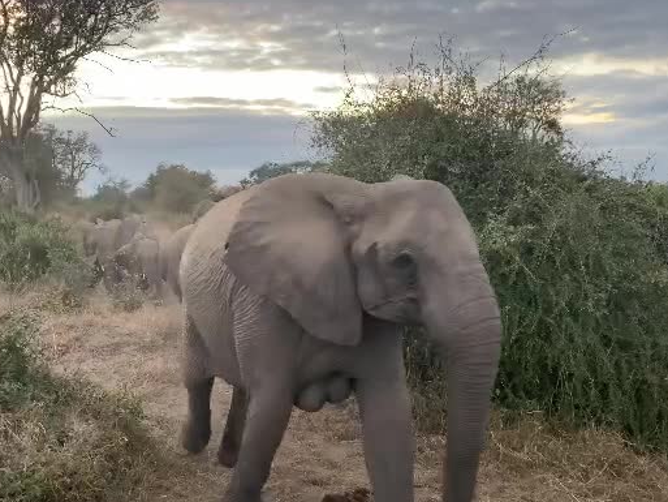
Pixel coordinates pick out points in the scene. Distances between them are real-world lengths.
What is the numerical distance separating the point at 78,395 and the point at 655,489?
4.10 metres

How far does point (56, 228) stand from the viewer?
1596 cm

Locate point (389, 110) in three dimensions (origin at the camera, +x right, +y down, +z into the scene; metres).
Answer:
(0.54, -1.35, 8.53)

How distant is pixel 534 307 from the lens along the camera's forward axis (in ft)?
23.3

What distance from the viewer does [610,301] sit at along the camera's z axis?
7336 mm

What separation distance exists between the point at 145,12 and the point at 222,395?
49.8 ft

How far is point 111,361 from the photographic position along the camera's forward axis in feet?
31.2

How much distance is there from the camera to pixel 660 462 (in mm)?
6700

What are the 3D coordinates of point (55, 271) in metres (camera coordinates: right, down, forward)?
(-4.22, 0.32, 13.61)

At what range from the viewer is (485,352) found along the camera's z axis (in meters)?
3.69

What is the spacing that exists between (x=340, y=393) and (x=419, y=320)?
79cm

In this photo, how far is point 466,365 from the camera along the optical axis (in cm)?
370

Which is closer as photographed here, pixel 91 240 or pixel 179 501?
pixel 179 501

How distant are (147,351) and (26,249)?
539 centimetres

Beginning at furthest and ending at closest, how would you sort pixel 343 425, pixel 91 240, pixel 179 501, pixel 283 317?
pixel 91 240 → pixel 343 425 → pixel 179 501 → pixel 283 317

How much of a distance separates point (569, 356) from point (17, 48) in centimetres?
1693

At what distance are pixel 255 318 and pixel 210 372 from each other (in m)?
1.37

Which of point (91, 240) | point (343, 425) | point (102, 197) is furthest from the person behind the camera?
point (102, 197)

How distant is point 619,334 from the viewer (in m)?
7.20

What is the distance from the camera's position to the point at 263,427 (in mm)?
4407

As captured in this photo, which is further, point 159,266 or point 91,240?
point 91,240

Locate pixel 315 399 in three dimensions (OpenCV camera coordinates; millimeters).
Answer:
(-90, 739, 4419)

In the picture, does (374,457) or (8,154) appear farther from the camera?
(8,154)
